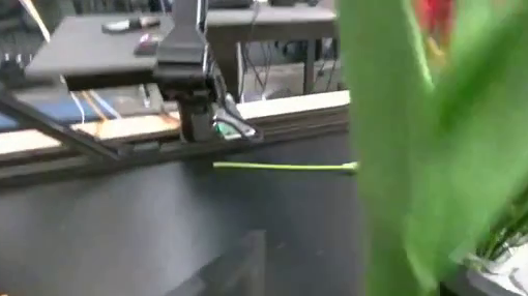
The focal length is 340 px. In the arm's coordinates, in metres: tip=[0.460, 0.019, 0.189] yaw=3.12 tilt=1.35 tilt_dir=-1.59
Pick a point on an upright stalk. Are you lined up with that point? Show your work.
Upright stalk: at (389, 279)
Spot straight below the gripper: below the image
Gap right in the image ≈ 0.010 m
Gap up in the image ≈ -0.033 m, after correcting for the viewing angle (in raw pixels, the point is above the landing spot)
Image right, in the arm's axes = (cos(yaw), sin(yaw)) = (cos(3.12), sin(3.12)) = (-1.000, 0.022)
Image up, in the arm's axes = (-sin(yaw), cos(yaw)) = (-0.022, -1.000)
Move = gap right × image right + gap up × image up = 0.010 × (-1.000, 0.022) + (-0.033) × (-0.022, -1.000) = (-0.009, 0.033) m
Goal = tip + move = (0.460, 0.019) + (-0.009, 0.033) = (0.451, 0.052) m
Distance to move = √((-0.009)² + 0.033²) = 0.034 m
Lined up (within 0.02 m)? 0.034 ≥ 0.02, so no
